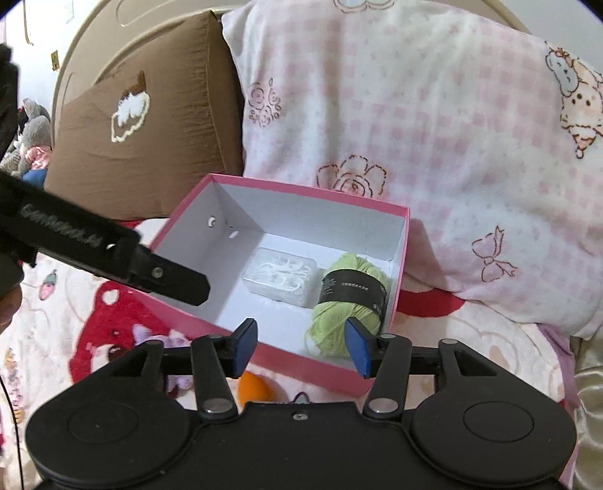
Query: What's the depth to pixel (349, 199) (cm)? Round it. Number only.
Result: 33
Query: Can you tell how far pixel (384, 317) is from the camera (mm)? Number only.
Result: 289
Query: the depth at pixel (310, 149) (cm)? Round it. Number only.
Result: 35
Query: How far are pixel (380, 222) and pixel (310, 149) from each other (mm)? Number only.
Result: 131
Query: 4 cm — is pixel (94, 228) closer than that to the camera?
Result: Nope.
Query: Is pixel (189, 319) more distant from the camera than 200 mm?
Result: Yep.
